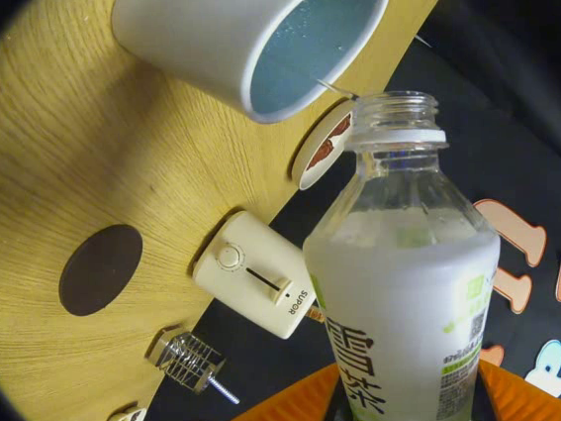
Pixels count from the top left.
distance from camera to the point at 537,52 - 67.0 cm
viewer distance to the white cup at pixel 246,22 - 5.7 cm
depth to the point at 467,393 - 8.3 cm
